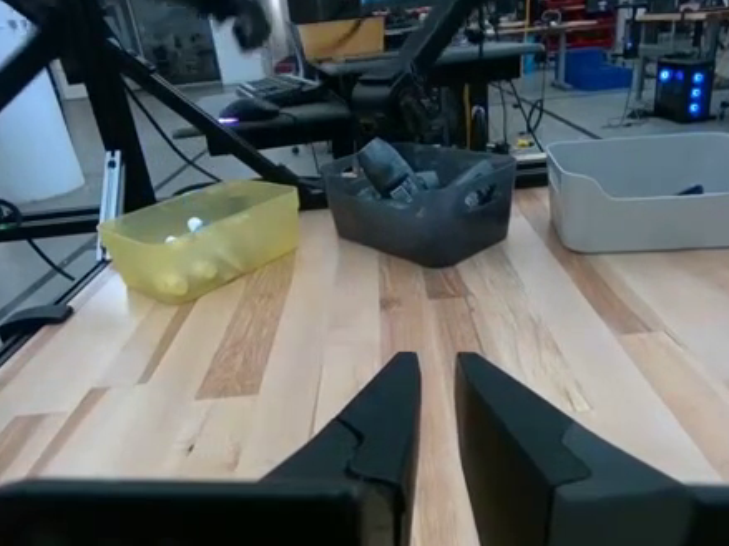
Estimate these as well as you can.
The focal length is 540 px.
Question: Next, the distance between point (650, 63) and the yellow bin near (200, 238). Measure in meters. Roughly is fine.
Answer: 5.53 m

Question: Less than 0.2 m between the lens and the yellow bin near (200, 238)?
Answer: No

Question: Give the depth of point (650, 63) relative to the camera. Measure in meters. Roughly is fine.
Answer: 4.90 m

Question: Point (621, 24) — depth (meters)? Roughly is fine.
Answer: 4.94 m

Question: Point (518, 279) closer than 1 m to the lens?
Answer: Yes

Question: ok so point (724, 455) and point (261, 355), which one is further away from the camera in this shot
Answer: Point (261, 355)

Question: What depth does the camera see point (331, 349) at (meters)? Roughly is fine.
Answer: 0.43 m

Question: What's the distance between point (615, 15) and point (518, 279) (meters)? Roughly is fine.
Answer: 5.49 m

